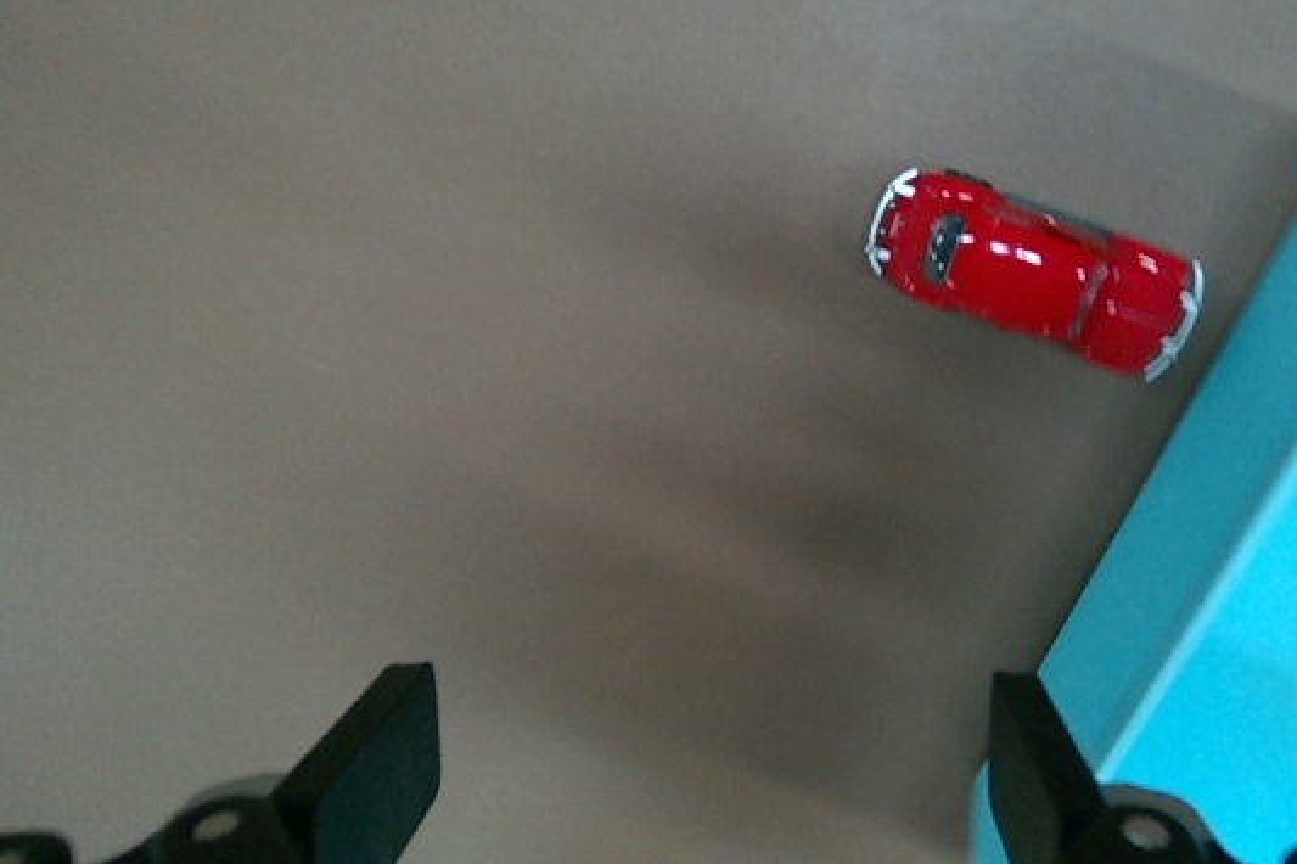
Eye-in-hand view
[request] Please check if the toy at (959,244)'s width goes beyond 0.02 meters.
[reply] Yes.
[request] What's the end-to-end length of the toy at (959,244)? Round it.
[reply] 0.11 meters.
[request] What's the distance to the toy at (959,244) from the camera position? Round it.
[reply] 0.30 meters.
